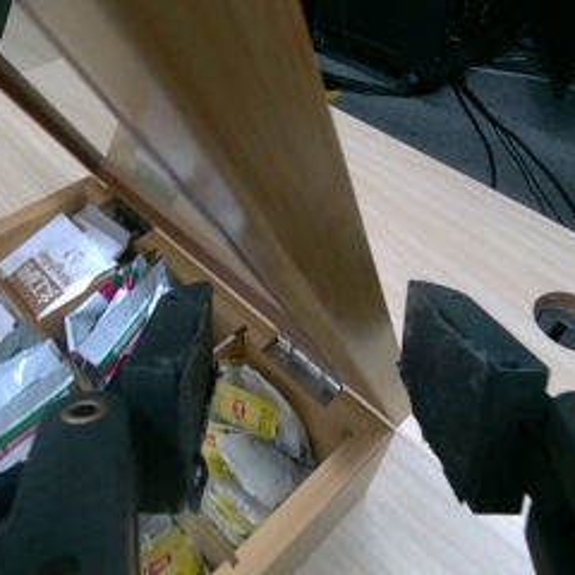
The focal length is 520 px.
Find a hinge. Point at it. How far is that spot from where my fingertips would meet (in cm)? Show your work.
Where the fingertips would meet: at (303, 317), depth: about 11.2 cm
Hinge: at (291, 355), depth: about 23.4 cm
Ahead = object depth - fingertip depth = 23.4 - 11.2 = 12.2 cm
Right of the fingertips: about 0.4 cm
Down from the fingertips: about 2.4 cm
Distance = sqrt(ahead^2 + right^2 + down^2) = sqrt(12.2^2 + 0.4^2 + 2.4^2) = 12.4 cm
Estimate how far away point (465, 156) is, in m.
1.503
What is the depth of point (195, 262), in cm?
26.3
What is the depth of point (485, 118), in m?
1.627
